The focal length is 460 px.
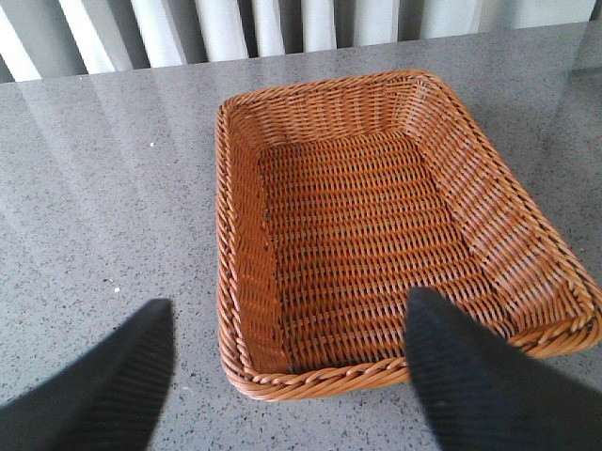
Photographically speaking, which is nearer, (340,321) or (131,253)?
(340,321)

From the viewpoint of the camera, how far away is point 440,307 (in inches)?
3.94

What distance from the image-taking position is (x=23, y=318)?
38.8 centimetres

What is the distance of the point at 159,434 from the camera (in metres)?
0.313

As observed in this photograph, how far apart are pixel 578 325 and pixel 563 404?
0.252 meters

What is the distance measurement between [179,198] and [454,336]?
0.423 meters

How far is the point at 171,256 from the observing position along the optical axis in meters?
0.424

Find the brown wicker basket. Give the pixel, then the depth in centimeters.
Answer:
(249, 244), 36.9 centimeters

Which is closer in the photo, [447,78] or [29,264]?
[29,264]

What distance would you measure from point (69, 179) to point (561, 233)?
502 mm

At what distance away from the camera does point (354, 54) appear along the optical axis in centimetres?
68.1

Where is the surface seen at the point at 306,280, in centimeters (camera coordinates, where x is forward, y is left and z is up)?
(38.0, -0.4, -6.3)

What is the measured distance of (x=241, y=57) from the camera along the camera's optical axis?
2.313 ft

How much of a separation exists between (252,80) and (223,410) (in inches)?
17.92

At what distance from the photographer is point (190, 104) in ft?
2.010

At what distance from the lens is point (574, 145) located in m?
0.501

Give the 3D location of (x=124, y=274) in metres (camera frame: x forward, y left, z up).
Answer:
(0.413, 0.158, -0.063)

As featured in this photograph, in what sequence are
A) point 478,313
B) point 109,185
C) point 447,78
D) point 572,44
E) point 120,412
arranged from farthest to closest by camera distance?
point 572,44 → point 447,78 → point 109,185 → point 478,313 → point 120,412
